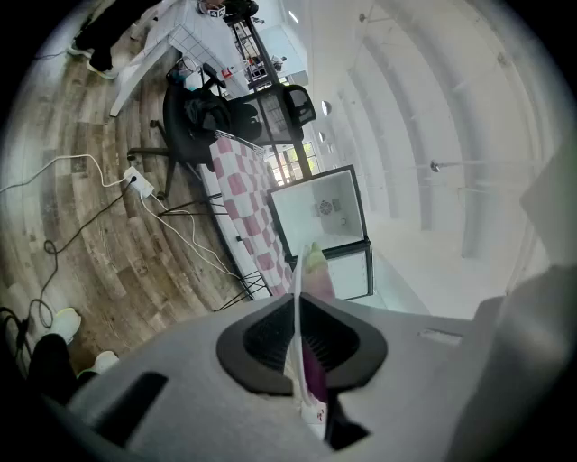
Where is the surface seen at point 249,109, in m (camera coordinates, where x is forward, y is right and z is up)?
(0.818, -0.321, 0.920)

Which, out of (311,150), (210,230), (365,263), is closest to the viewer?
(365,263)

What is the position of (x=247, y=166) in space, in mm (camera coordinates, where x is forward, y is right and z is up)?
(626, -218, 315)

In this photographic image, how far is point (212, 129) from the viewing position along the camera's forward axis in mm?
659

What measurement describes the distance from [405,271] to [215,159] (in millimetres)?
3664

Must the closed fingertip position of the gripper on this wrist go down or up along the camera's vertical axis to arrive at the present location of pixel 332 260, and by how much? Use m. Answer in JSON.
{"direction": "down", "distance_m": 0.122}

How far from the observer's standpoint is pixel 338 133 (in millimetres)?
4131

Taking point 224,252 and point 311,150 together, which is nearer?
point 224,252

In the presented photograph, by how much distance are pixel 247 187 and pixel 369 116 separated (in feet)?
15.829

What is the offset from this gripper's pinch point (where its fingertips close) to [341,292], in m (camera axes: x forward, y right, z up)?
(0.710, 0.321, -0.363)

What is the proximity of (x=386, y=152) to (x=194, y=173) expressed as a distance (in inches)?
177.19

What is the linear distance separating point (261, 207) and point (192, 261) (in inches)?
32.21

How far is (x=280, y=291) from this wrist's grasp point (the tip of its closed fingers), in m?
0.632

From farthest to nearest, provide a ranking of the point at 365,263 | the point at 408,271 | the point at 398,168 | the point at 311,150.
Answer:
the point at 311,150
the point at 398,168
the point at 408,271
the point at 365,263

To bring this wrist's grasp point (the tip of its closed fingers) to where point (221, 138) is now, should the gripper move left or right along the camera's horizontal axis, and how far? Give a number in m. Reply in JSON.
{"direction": "left", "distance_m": 0.300}

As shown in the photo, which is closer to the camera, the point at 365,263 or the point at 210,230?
the point at 365,263

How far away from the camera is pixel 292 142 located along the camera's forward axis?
0.933m

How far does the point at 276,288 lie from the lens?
66.5 cm

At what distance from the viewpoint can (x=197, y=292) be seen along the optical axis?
92.9cm

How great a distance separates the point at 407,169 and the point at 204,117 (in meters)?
4.032

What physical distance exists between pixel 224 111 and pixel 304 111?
58.2 cm

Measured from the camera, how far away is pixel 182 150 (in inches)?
20.70

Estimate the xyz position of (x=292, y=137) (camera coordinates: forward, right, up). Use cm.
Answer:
(92.1, 1.0, 70.0)

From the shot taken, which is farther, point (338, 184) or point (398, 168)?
point (398, 168)

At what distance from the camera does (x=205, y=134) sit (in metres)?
0.657

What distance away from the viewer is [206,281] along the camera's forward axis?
3.456ft

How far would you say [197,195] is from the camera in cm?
117.7
